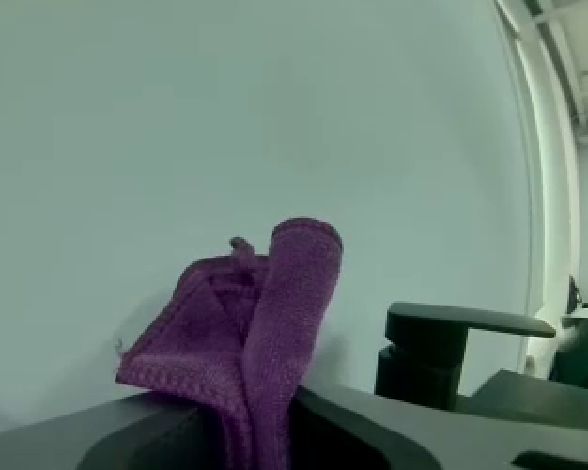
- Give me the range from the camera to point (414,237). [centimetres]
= 26.9
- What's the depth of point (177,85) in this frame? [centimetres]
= 13.6
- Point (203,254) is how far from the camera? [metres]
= 0.146
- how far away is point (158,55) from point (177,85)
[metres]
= 0.021
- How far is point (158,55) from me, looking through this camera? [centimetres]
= 12.9
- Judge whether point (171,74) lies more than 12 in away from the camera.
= No.
